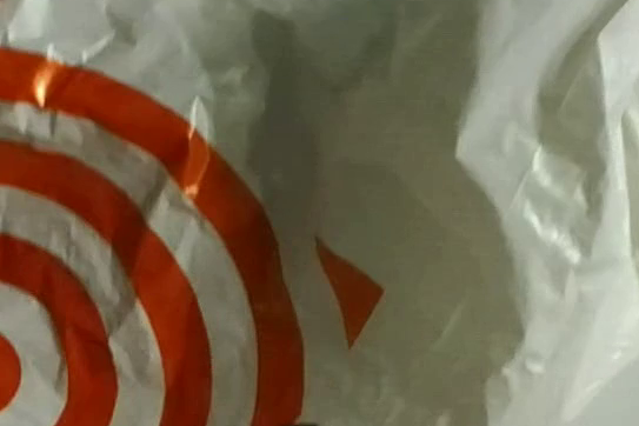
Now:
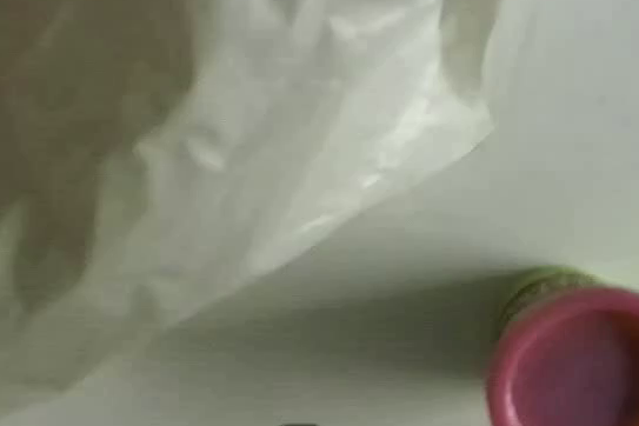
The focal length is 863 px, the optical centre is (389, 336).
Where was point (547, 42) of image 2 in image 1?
out of view
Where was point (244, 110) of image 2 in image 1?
[548, 340]
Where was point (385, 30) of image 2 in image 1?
[608, 280]
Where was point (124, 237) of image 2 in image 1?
[501, 417]
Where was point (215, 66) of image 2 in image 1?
[532, 324]
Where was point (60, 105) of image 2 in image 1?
[458, 360]
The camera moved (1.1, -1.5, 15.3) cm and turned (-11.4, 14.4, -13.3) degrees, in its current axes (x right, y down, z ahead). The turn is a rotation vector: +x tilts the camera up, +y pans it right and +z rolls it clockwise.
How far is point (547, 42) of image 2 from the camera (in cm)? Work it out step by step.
In image 1: out of view, so can't triangulate
Depth: about 22.2 cm
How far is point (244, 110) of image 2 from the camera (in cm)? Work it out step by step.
In image 1: (548, 340)
Lens distortion: small
With the camera's turn undone = (548, 340) rotated by (11.4, -14.4, 13.3) degrees = (346, 180)
Shift in x = 346 - 244 = 102 px
Pixels from centre = 346 - 389 = -43 px
Depth = (focal length * move right - pixels from centre * move ahead) / shift = (863 * 1.1 - (-43) * 15.3) / 102 = (949.3 - (-657.9)) / 102 = 1607.2 / 102 = 15.8 cm
